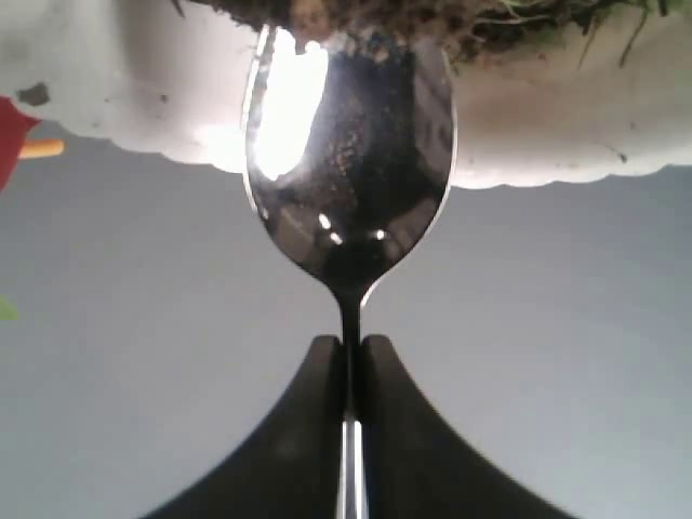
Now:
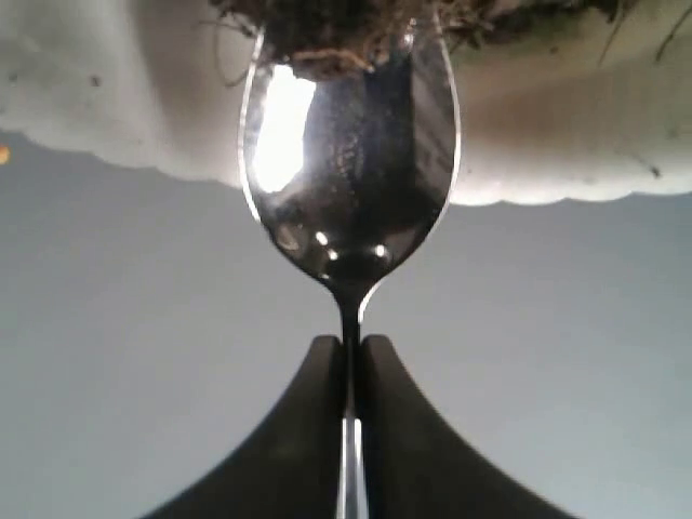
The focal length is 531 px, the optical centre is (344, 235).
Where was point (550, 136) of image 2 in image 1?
[538, 130]
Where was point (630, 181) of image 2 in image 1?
[605, 165]
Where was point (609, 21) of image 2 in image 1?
[583, 33]
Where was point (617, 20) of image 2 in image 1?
[591, 32]
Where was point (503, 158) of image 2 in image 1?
[498, 149]
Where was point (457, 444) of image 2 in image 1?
on the gripper
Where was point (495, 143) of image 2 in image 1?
[491, 136]
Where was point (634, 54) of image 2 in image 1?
[604, 62]
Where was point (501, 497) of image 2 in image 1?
on the gripper
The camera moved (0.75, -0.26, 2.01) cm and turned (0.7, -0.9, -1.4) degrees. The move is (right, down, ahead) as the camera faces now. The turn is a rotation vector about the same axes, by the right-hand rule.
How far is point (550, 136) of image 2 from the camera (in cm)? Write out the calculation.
Match in image 1: (538, 130)
Lens distortion: small
Corrected for the turn = (538, 130) rotated by (-0.7, 0.9, 1.4) degrees = (549, 141)
Disparity in y = 141 - 136 = 5 px, too small to triangulate
Depth ≈ 11.0 cm
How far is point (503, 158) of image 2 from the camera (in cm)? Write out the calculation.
Match in image 1: (498, 149)
Lens distortion: small
Corrected for the turn = (498, 149) rotated by (-0.7, 0.9, 1.4) degrees = (509, 159)
Disparity in x = 509 - 503 = 6 px, too small to triangulate
Depth ≈ 11.8 cm
